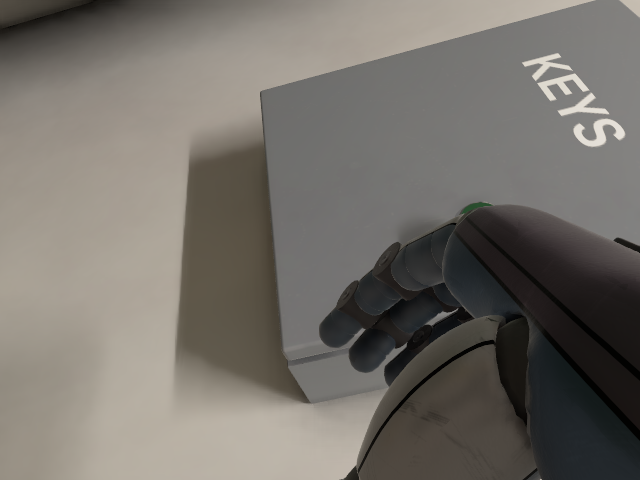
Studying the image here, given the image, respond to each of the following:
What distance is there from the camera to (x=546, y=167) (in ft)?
1.19

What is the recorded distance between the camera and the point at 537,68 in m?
0.43

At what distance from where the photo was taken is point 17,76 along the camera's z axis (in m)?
0.86

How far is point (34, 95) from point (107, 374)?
0.58 meters

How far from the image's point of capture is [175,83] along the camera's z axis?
2.393ft

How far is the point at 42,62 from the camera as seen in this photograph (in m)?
0.88

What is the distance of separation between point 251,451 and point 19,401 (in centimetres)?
23.1

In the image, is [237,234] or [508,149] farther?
[237,234]

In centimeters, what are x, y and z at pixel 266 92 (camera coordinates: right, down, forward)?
(-5.4, -15.0, 50.1)

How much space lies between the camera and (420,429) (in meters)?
0.08

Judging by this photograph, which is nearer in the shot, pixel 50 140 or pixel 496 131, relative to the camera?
pixel 496 131

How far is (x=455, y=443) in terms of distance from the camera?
7.2cm

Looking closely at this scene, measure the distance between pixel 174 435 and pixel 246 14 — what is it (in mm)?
679

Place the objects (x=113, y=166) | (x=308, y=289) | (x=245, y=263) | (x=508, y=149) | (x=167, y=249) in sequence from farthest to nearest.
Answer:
1. (x=113, y=166)
2. (x=167, y=249)
3. (x=245, y=263)
4. (x=508, y=149)
5. (x=308, y=289)

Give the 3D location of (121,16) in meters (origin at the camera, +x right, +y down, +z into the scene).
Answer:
(-0.372, -0.419, 0.924)

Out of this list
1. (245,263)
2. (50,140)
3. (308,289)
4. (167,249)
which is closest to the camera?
(308,289)

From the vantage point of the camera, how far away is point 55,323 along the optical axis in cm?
49.1

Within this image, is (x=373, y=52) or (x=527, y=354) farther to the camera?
(x=373, y=52)

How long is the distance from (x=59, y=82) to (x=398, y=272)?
0.85 meters

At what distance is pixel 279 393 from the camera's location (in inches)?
15.52

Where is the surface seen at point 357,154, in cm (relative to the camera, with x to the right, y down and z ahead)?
(3.1, -7.2, 41.4)

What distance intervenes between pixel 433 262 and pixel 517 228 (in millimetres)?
37

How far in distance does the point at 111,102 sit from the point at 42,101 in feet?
0.46
